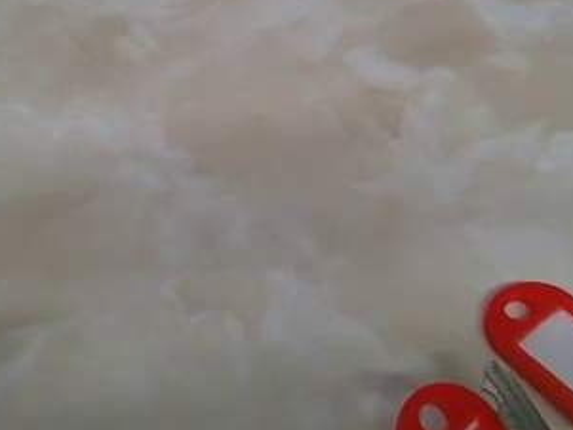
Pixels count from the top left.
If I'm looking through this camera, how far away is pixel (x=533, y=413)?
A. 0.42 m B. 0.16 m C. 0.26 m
B

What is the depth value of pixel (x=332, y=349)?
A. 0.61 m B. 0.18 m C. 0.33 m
B

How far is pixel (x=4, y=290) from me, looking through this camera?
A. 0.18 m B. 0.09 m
A

